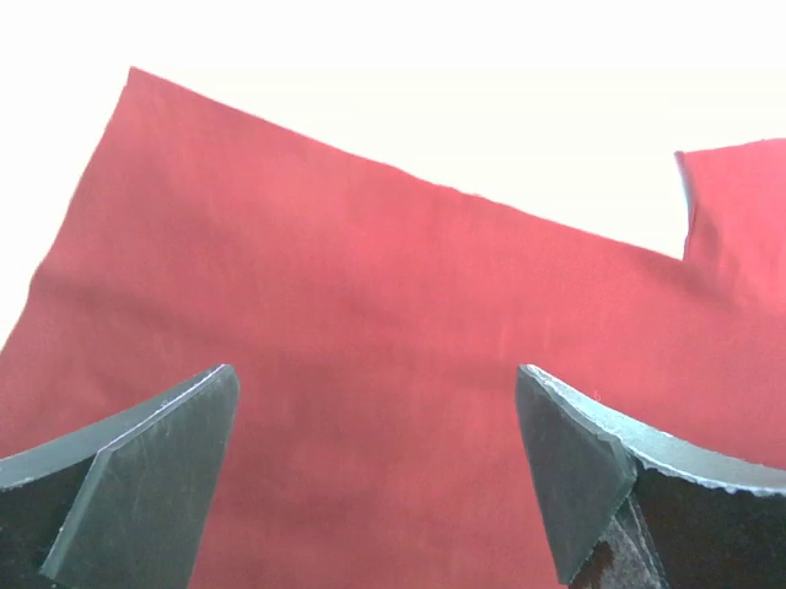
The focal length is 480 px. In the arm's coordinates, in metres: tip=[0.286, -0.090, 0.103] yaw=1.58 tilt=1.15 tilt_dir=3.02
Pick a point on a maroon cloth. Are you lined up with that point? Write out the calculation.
Maroon cloth: pixel (375, 300)
Going straight down, the gripper lands at: (330, 400)
Offset right in the picture: about 0.021 m
Offset up in the picture: about 0.052 m
Picture right, in the arm's axes = (cos(yaw), sin(yaw)) = (cos(1.58), sin(1.58)) = (-0.009, 1.000)
Picture up, in the arm's axes = (-sin(yaw), cos(yaw)) = (-1.000, -0.009)
Move = offset right * picture right + offset up * picture up = 0.021 * (-0.009, 1.000) + 0.052 * (-1.000, -0.009) = (-0.052, 0.021) m
Goal = tip + move = (0.286, -0.090) + (-0.052, 0.021) = (0.234, -0.069) m
Distance to move = sqrt((-0.052)^2 + 0.021^2) = 0.056 m
Lined up (within 0.02 m)? 0.056 >= 0.02, so no
